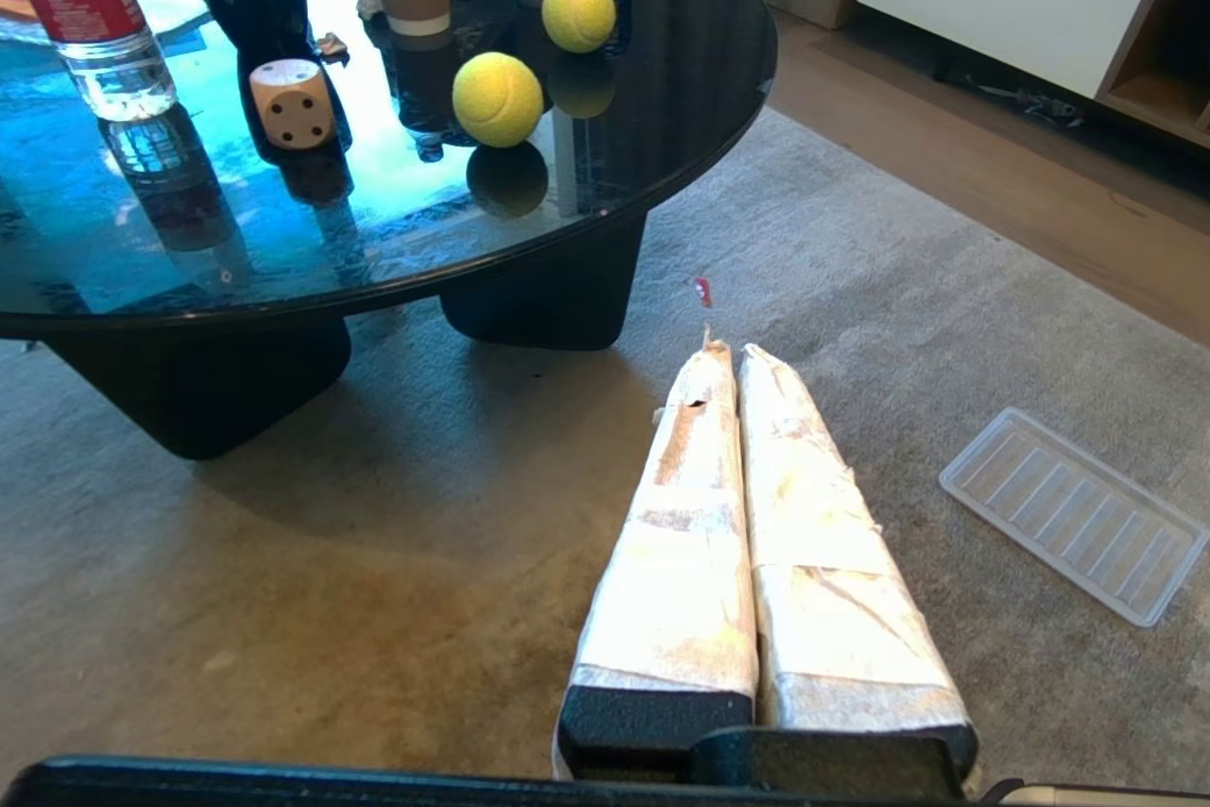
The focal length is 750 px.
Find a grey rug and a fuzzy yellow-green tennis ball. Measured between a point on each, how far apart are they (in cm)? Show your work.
Grey rug: at (302, 600), depth ≈ 78.5 cm
Fuzzy yellow-green tennis ball: at (499, 92), depth ≈ 53.6 cm
Gap across the image ≈ 50.0 cm
Depth gap = 78.5 - 53.6 = 24.9 cm
Total distance = sqrt(gap across the image^2 + depth gap^2) = sqrt(50.0^2 + 24.9^2) = 55.9 cm
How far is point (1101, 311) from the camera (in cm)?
116.4
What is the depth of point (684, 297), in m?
1.14
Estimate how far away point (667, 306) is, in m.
1.12
